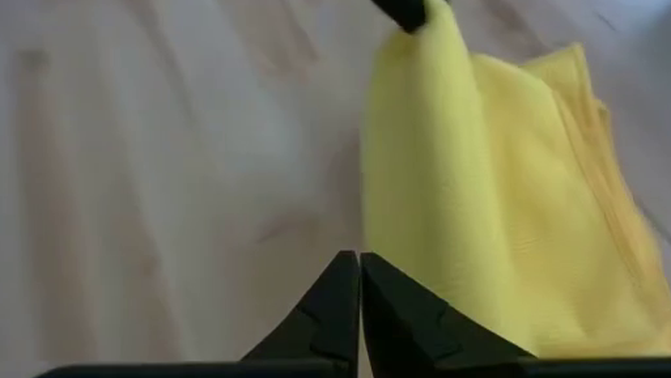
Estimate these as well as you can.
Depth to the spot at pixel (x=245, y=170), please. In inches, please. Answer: Roughly 9.7 in.
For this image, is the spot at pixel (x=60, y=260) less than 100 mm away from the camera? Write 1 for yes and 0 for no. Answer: 0
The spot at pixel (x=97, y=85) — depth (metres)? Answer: Roughly 0.301 m.
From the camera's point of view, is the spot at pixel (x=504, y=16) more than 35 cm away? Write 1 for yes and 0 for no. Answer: 0
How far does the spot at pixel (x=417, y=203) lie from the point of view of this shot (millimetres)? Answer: Roughly 153 mm.
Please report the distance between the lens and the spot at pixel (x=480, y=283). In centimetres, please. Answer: Roughly 14.1 cm.
